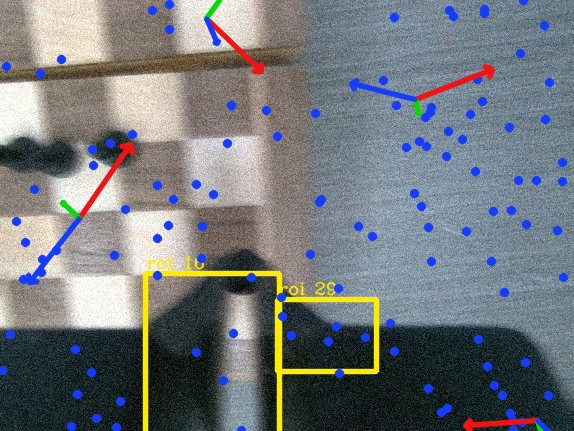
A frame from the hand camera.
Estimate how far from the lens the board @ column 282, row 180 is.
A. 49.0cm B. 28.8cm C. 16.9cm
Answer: C
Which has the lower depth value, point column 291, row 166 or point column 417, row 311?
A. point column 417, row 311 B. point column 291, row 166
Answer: B
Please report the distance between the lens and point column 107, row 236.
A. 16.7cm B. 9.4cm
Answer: A
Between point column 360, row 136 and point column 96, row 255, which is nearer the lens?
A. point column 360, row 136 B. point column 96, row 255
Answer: B
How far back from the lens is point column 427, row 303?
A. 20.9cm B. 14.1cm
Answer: A
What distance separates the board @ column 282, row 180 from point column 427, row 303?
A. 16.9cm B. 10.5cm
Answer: B
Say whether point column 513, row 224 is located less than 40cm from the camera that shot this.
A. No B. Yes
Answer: B
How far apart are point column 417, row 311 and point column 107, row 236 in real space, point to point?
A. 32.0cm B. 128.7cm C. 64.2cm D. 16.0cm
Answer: D
